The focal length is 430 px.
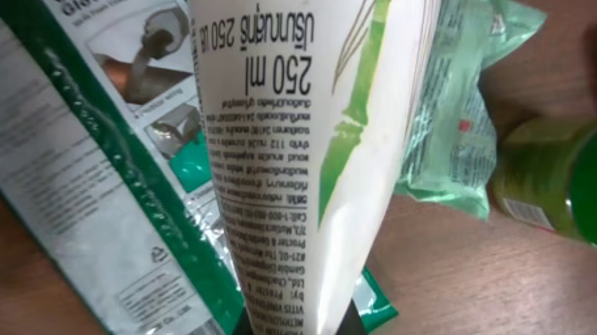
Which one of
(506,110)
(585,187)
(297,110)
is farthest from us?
(506,110)

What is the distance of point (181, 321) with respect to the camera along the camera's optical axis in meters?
0.220

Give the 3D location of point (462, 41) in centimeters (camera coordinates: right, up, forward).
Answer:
(7.9, 6.1, 20.8)

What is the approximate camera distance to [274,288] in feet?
0.214

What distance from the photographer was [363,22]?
62 millimetres

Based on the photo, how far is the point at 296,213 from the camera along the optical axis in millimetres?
63

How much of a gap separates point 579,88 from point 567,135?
77 mm

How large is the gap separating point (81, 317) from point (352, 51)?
228 millimetres

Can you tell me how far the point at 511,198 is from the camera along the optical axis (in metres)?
0.240

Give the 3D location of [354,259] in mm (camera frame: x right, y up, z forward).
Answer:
(9, -15, 70)

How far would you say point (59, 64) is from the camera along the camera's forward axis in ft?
0.651

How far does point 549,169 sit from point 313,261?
189 millimetres

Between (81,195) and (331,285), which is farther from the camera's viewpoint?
(81,195)

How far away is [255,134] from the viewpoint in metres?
0.063

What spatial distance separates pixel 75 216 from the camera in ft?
0.680

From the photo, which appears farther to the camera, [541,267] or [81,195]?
[541,267]

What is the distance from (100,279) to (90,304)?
14 mm
